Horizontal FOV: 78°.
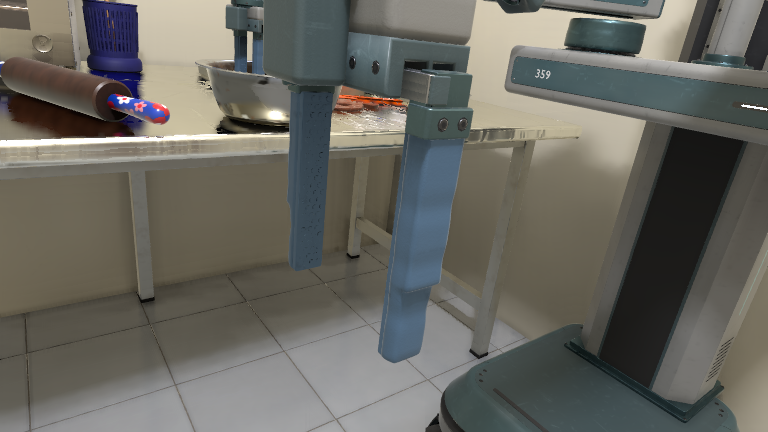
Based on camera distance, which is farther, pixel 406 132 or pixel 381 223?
pixel 381 223

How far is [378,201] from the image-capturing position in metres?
2.146

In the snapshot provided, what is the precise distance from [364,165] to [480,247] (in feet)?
1.855

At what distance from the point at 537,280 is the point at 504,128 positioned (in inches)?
28.06

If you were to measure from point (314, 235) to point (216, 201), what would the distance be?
153.8 cm

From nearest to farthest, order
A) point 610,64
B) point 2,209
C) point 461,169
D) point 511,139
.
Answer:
point 610,64, point 511,139, point 2,209, point 461,169

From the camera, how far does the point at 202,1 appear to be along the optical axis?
144.5 centimetres

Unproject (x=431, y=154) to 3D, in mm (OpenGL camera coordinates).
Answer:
(17, 22, -166)

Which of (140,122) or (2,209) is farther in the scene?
(2,209)

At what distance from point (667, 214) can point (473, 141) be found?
0.408 metres

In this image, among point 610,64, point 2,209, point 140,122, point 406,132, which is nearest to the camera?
point 406,132

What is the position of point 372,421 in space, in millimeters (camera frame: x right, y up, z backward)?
(-29, -525, -1210)

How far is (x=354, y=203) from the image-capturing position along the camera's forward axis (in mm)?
1979

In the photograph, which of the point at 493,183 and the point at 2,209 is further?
the point at 493,183

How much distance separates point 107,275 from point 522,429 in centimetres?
137.2

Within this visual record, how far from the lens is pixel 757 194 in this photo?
82.4cm

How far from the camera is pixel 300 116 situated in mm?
239

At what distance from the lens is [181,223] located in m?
1.651

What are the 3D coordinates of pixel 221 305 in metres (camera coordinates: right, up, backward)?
(-0.555, -0.306, -1.617)

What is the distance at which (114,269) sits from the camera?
157.3 cm

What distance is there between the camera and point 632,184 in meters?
1.003

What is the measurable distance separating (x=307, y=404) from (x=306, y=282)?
64.0cm

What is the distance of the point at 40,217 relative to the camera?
139.7 centimetres
